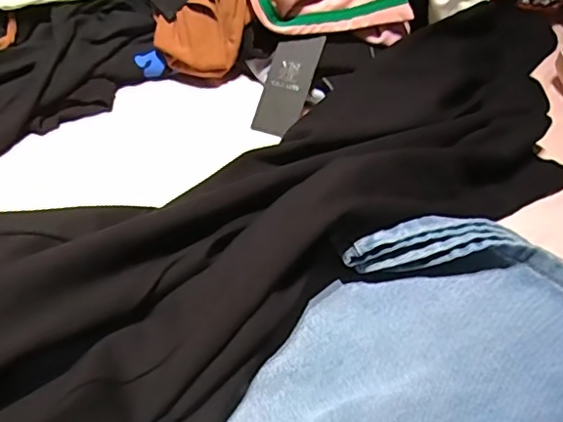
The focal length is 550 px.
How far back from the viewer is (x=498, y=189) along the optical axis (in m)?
0.471

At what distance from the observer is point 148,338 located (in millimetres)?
321

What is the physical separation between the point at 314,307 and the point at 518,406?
13.4cm

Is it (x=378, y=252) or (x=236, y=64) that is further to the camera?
(x=236, y=64)

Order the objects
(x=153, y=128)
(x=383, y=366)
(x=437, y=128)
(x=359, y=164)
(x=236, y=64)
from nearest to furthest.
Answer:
(x=383, y=366) < (x=359, y=164) < (x=437, y=128) < (x=153, y=128) < (x=236, y=64)

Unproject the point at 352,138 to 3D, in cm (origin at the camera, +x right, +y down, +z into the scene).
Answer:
(6.0, -6.2, 46.8)

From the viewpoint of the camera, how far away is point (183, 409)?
293 millimetres

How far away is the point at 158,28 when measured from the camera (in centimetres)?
57.0

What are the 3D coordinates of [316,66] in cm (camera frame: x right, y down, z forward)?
(3.4, -14.2, 54.2)

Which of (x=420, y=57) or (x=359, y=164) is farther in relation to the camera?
(x=420, y=57)

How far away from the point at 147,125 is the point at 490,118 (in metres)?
0.323

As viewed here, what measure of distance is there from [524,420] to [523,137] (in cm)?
27.1

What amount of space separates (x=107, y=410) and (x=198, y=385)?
48 millimetres

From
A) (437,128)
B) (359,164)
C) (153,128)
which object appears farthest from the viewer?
(153,128)

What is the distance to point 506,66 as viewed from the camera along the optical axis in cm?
56.8

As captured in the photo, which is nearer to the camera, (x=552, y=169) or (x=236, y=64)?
(x=552, y=169)

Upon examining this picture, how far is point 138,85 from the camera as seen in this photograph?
577mm

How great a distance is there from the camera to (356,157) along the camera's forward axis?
407 mm

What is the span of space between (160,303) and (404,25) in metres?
0.369

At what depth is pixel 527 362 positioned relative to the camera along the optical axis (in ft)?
1.049

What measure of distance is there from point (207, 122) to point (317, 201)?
227 millimetres

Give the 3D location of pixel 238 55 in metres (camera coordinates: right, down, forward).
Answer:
(-0.046, -0.163, 0.575)

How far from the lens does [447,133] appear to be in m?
0.473
